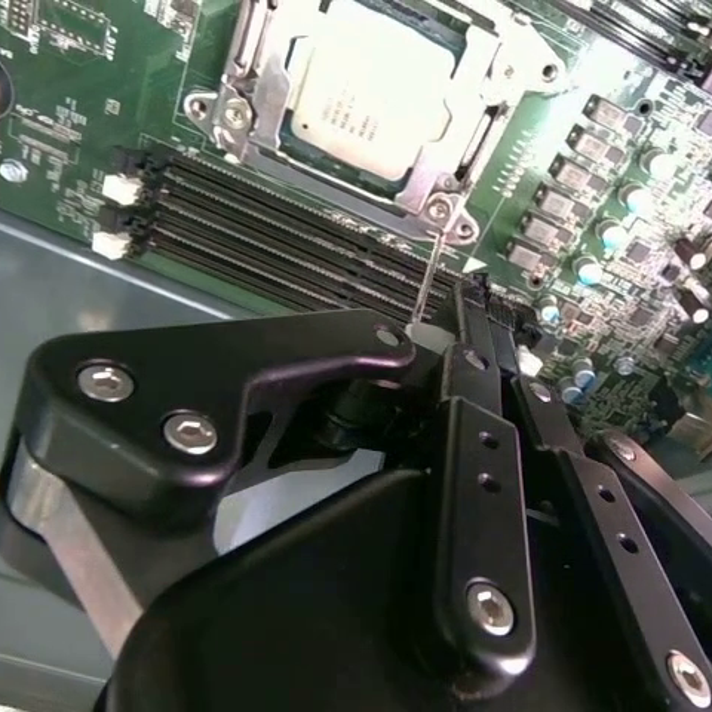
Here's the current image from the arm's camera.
Q: Is the small square cpu small enough across to fit a 1.9cm opening? Yes or no?
A: No
Q: Find the distance between the green circuit board and the camera. A rough figure will do.
A: 19cm
Q: Tell me how far into the scene the thin silvery metal cpu cover sits, measured from the camera. A rough figure will do.
A: 17cm
Q: Depth of the small square cpu from the viewer? A rough figure will do.
A: 17cm
